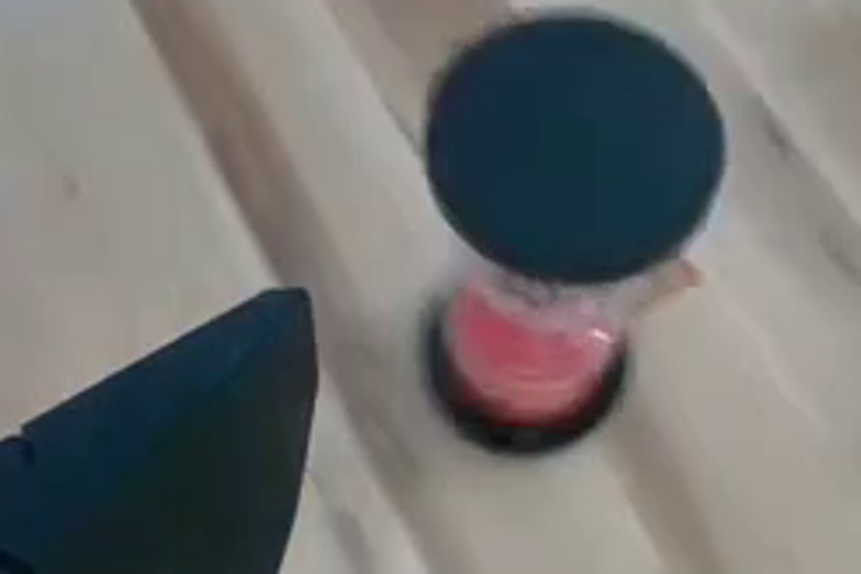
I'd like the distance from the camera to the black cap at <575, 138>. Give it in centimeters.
about 17.2 cm
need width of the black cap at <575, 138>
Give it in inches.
about 1.8 in
